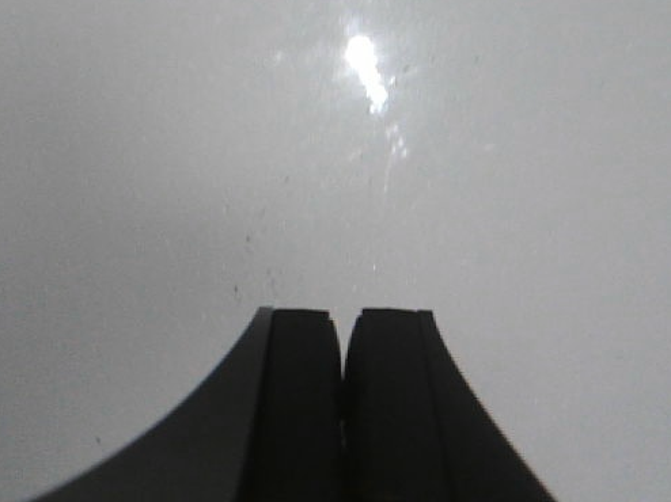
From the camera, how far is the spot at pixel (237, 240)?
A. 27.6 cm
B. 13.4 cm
A.
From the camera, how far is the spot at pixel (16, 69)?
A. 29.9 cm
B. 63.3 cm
A.
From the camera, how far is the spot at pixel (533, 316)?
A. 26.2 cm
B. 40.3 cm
A.
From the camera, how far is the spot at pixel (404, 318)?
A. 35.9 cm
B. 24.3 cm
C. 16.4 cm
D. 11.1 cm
D.
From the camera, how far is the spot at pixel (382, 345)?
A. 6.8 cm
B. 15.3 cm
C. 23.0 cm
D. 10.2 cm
D.
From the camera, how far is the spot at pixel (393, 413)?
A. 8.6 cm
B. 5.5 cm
A.
